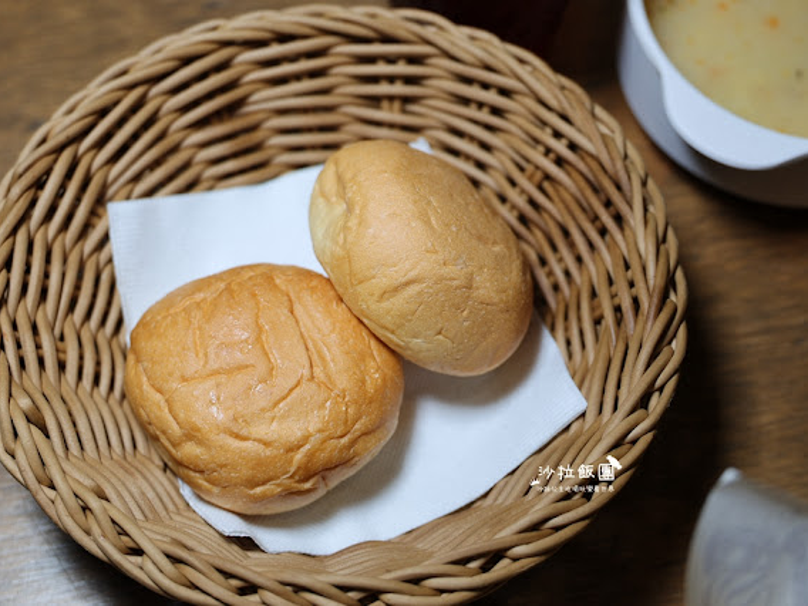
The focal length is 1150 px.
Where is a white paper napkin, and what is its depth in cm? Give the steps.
Location: (433, 406)
Opposite edges: (125, 201), (488, 487)
Size in pixels = sqrt((488 - 125)^2 + (487 - 201)^2) = 462 px
Real size ≈ 15.3 cm
Depth = focal length * real size / size in pixels = 1150 * 15.3 / 462 = 38.1 cm
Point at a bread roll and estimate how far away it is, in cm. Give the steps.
Location: (262, 387)
Opposite edges: (131, 347), (396, 424)
Size in pixels = sqrt((396 - 131)^2 + (424 - 347)^2) = 276 px
Real size ≈ 8.2 cm
Depth = focal length * real size / size in pixels = 1150 * 8.2 / 276 = 34.2 cm
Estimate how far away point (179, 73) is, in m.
0.381
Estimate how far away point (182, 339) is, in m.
0.346
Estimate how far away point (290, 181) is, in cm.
40.3
